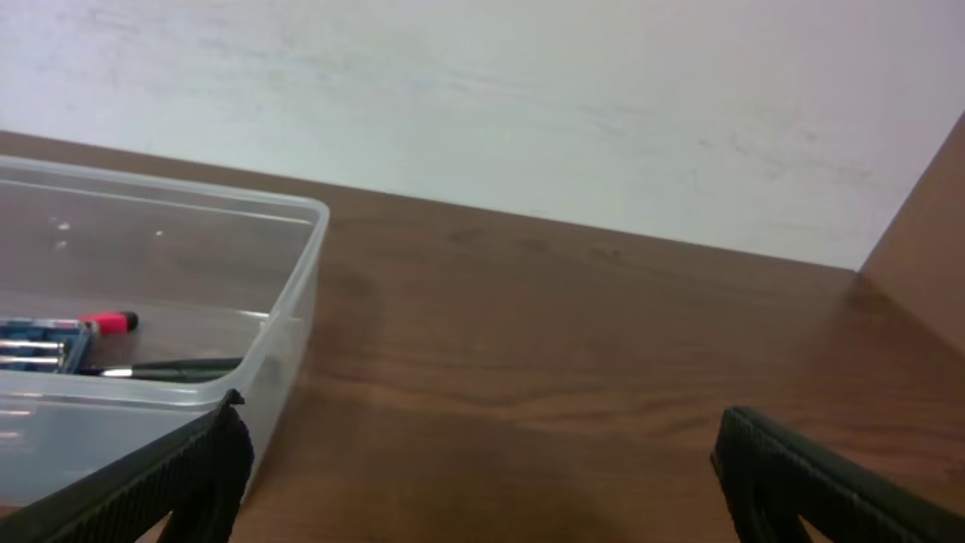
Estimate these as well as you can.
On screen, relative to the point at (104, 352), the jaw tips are lower.
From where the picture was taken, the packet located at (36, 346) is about 11 in away.
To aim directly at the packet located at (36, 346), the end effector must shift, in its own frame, down.
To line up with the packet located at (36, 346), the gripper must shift left.
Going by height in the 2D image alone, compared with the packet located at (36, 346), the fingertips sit lower.
